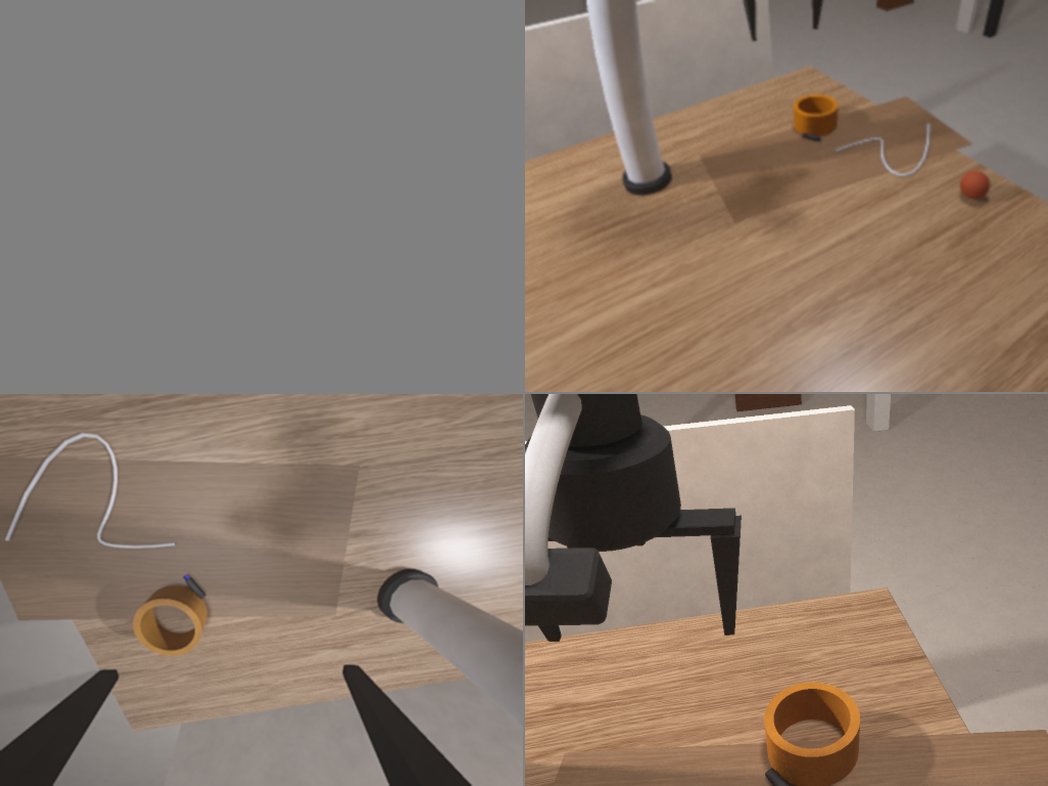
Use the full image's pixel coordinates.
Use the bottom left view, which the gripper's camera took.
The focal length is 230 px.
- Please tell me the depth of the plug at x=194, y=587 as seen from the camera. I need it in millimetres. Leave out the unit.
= 349
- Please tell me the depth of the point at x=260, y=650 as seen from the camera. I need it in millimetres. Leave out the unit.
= 413
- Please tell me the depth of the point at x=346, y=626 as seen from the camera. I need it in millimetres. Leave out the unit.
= 403
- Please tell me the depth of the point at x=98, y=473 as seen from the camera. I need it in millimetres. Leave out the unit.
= 291
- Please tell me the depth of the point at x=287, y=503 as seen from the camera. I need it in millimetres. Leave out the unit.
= 319
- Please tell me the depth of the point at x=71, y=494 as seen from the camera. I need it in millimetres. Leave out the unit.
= 299
